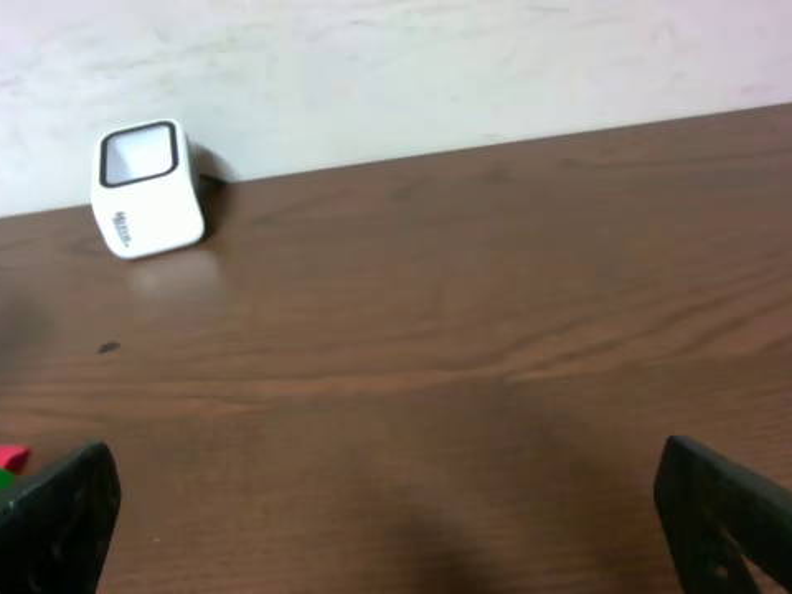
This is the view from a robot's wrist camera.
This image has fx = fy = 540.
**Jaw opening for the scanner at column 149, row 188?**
approx. 9.0 centimeters

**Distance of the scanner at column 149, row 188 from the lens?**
approx. 46.0 centimeters

